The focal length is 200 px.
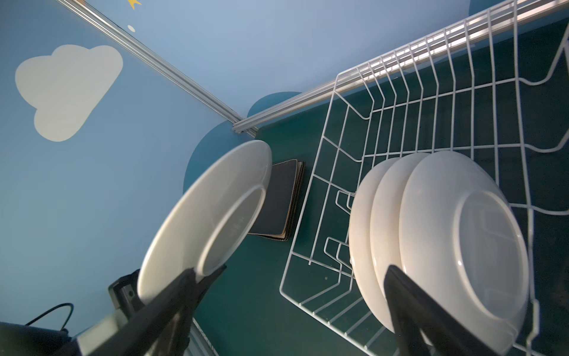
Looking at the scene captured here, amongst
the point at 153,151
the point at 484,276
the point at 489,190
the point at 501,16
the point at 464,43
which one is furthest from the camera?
the point at 153,151

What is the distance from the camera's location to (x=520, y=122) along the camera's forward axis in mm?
292

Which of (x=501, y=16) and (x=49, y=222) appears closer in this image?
(x=501, y=16)

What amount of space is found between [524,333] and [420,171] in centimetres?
21.2

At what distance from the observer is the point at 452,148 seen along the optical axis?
33.7cm

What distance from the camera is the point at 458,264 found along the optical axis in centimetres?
17.8

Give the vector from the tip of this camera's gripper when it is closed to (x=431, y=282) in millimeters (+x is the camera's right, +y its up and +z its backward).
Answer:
(130, -49, -82)

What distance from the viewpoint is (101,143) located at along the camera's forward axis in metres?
0.615

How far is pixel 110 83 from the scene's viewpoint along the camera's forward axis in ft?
2.093

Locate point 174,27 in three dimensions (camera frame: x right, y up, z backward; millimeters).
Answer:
(-325, 367, -578)

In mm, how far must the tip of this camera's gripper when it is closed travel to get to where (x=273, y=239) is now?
493

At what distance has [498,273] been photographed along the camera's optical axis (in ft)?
0.621

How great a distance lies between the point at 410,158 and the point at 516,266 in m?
0.140

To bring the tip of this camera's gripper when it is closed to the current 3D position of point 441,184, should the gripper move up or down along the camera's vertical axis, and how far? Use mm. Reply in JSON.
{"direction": "up", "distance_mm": 29}

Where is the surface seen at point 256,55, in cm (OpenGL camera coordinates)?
(-8.9, 29.2, -58.5)

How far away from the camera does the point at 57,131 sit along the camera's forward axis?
1.820 ft

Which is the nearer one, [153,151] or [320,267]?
[320,267]

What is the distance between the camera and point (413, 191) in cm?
20.0

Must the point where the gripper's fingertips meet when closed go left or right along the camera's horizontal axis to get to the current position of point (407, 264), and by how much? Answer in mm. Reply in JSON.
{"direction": "right", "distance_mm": 111}

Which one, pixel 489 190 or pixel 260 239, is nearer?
pixel 489 190

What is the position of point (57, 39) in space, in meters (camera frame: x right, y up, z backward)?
(-0.654, 0.326, -0.565)

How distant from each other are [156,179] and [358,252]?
0.730 m

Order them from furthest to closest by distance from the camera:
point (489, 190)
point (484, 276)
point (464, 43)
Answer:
point (464, 43) → point (489, 190) → point (484, 276)

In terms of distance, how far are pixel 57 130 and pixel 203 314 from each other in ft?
2.183

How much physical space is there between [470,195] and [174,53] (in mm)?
831

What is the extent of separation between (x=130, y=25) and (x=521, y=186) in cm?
98.6

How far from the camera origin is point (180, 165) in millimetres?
761
